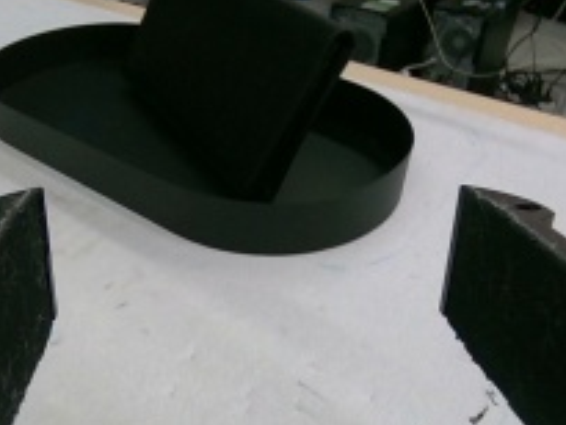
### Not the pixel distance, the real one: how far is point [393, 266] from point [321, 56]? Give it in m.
0.102 metres

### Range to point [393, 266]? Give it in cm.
About 28.6 centimetres.

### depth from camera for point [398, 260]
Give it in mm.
About 289 millimetres.

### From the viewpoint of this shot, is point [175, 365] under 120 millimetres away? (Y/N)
N.

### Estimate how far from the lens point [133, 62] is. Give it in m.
Point [133, 62] sits about 0.412 metres away.

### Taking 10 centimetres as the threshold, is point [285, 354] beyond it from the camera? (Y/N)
Y.

